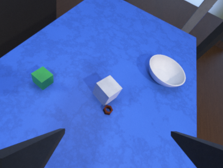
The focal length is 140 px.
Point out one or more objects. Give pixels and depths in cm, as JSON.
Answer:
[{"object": "bowl", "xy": [166, 71], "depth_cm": 46.8}, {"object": "block", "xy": [106, 90], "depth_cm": 30.9}, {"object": "nut", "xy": [108, 107], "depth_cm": 33.0}]

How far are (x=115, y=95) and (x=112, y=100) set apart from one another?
2.4 centimetres

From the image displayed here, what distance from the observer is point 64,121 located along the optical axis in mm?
287

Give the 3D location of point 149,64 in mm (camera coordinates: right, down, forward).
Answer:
(109, -56, 414)

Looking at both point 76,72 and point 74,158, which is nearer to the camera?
point 74,158

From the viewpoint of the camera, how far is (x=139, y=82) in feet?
1.35

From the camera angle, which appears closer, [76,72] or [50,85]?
[50,85]

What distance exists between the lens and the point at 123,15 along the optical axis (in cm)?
59.9

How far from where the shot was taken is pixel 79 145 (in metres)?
0.27

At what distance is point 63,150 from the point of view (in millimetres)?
259

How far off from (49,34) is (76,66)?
13.8cm

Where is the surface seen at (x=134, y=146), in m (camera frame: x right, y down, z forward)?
(0.049, 0.132, 0.305)

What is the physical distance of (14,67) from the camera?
31.9 centimetres

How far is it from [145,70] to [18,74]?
13.57 inches

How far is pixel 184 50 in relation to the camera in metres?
0.59

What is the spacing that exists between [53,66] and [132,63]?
0.23 metres

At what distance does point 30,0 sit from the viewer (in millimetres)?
644

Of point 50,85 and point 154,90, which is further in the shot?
point 154,90
